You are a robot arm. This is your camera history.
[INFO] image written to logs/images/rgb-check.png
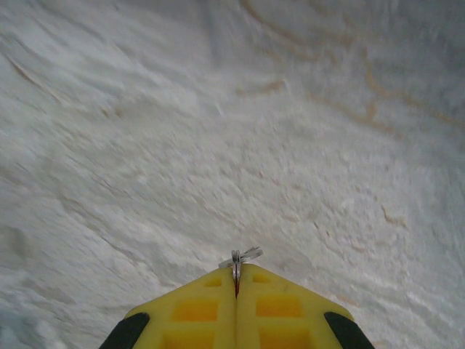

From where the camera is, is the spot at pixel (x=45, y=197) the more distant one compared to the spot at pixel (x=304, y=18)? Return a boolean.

True

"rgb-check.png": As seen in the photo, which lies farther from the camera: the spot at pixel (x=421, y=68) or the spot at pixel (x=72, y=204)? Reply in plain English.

Of the pair the spot at pixel (x=421, y=68) and the spot at pixel (x=72, y=204), the one farther out is the spot at pixel (x=72, y=204).

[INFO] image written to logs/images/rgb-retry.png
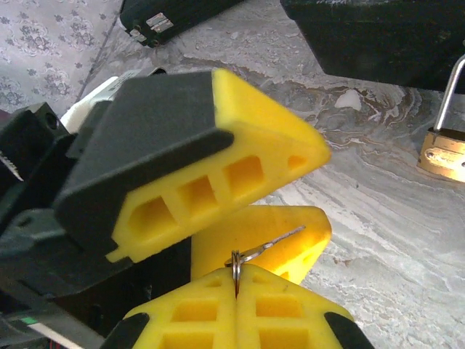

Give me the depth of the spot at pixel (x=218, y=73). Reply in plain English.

The picture puts the spot at pixel (x=218, y=73) at a depth of 8.1 centimetres.

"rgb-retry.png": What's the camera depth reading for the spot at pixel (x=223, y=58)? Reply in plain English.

Seen from the camera, the spot at pixel (x=223, y=58) lies at a depth of 34.0 centimetres.

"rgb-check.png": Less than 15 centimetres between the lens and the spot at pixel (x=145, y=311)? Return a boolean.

True

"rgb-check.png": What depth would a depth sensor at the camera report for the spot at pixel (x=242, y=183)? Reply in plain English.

The picture puts the spot at pixel (x=242, y=183) at a depth of 14.6 centimetres.

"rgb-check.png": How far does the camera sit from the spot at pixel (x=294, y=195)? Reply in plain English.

Along the camera's viewing axis, the spot at pixel (x=294, y=195) is 14.2 centimetres out.

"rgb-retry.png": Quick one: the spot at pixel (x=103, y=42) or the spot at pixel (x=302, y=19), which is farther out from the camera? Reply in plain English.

From the camera's viewpoint, the farther of the spot at pixel (x=302, y=19) and the spot at pixel (x=103, y=42) is the spot at pixel (x=103, y=42).

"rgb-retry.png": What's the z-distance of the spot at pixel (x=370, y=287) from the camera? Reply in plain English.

The camera sees the spot at pixel (x=370, y=287) at a depth of 18.3 centimetres.

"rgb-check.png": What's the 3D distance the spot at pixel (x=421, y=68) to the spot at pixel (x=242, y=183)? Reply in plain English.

The 3D distance between the spot at pixel (x=421, y=68) and the spot at pixel (x=242, y=183) comes to 9.7 centimetres.

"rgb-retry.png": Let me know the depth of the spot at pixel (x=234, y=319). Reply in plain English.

Judging by eye, the spot at pixel (x=234, y=319) is 6.2 centimetres from the camera.

